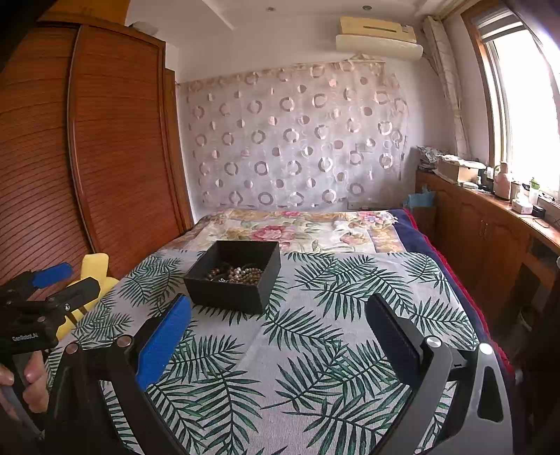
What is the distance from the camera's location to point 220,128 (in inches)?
78.19

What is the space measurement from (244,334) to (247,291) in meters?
0.061

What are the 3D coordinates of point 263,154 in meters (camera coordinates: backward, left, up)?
(-2.045, 0.158, 0.822)

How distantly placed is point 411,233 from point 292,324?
108.0cm

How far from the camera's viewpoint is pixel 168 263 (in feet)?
1.533

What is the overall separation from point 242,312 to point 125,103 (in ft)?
4.025

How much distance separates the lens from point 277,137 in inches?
76.89

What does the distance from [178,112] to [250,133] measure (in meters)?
0.926

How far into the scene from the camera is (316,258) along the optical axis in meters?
0.427

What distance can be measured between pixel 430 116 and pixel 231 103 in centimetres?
206.7

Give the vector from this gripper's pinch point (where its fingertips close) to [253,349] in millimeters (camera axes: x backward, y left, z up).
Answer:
(-118, 33, -107)

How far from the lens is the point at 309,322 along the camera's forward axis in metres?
0.281

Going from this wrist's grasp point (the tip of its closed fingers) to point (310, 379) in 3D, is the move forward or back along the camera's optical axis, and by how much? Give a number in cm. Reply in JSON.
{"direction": "forward", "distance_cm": 7.0}

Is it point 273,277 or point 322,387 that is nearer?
point 322,387

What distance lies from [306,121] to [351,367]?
2069 millimetres

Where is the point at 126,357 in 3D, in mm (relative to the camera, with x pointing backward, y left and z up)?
(-53, 54, -43)

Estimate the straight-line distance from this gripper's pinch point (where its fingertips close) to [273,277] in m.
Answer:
0.230

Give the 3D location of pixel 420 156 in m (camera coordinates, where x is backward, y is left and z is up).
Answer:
(-1.732, -1.431, 0.812)

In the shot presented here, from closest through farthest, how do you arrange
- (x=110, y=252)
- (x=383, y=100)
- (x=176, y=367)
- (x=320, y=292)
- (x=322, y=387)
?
1. (x=322, y=387)
2. (x=176, y=367)
3. (x=320, y=292)
4. (x=110, y=252)
5. (x=383, y=100)

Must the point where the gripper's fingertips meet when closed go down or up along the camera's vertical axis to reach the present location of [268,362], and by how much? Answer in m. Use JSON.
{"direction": "down", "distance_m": 0.114}

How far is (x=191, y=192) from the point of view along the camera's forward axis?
2.329 m

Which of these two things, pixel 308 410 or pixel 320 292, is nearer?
pixel 308 410

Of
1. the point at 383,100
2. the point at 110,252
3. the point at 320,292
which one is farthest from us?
the point at 383,100

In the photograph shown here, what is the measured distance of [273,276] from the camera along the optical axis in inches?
14.07

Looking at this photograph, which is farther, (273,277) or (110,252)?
(110,252)

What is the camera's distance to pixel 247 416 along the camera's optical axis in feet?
0.530

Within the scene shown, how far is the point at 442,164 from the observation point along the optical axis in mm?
1328
